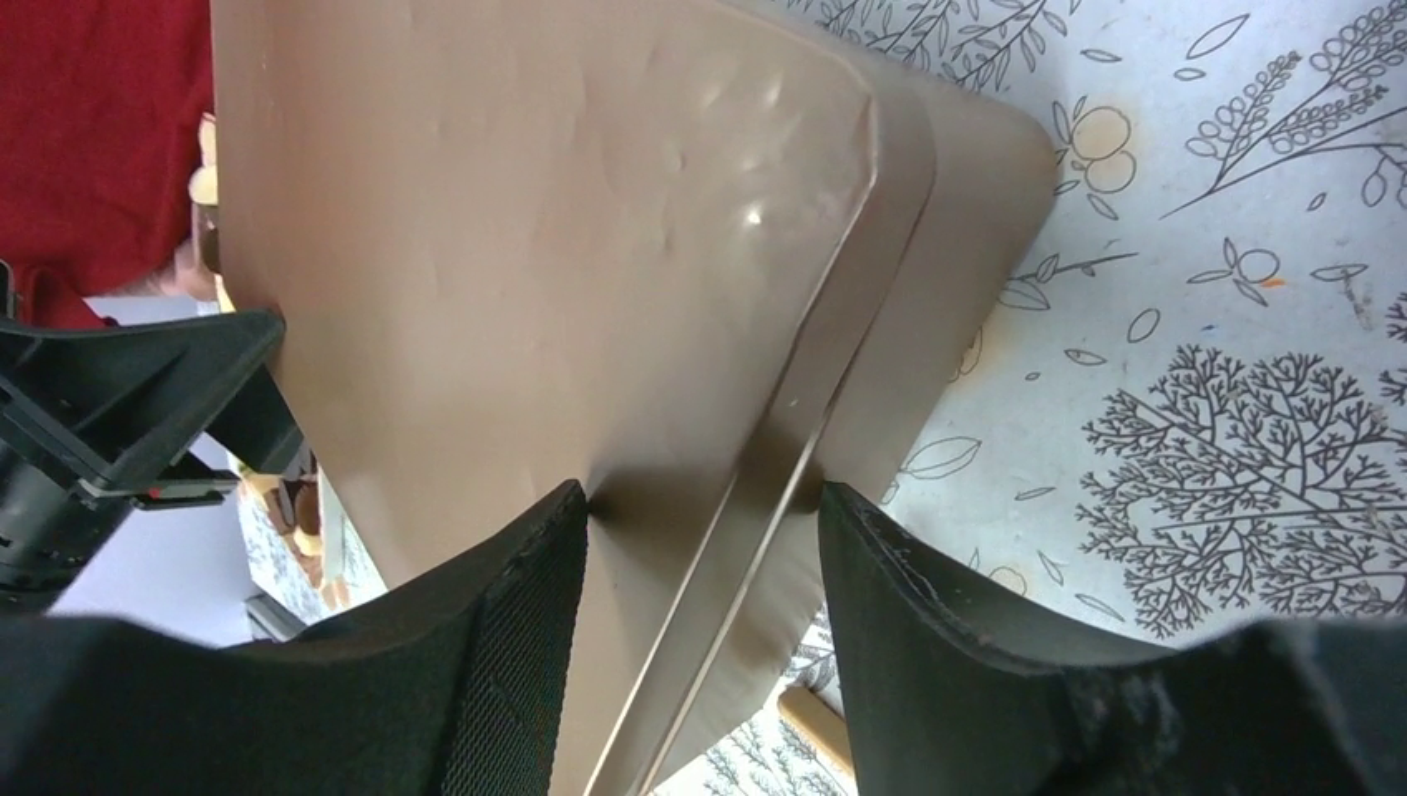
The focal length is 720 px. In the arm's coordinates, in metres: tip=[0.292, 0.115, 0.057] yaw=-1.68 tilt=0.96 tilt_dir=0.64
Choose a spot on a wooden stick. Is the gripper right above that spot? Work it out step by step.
Wooden stick: at (808, 713)
Going straight down, the gripper lands at: (706, 494)
Error right in the image ≈ -0.007 m (measured parallel to the ground, though from here the point appears right of the landing spot)
Error up in the image ≈ -0.081 m
Image right, in the arm's axes = (cos(yaw), sin(yaw)) = (cos(-1.68), sin(-1.68)) = (-0.109, -0.994)
Image up, in the arm's axes = (-sin(yaw), cos(yaw)) = (0.994, -0.109)
Move = error right × image right + error up × image up = -0.007 × (-0.109, -0.994) + (-0.081) × (0.994, -0.109) = (-0.080, 0.016) m
Goal = tip + move = (0.292, 0.115) + (-0.080, 0.016) = (0.212, 0.131) m
Length of the move = √((-0.080)² + 0.016²) = 0.082 m
Lined up (within 0.02 m)? 0.082 ≥ 0.02, so no
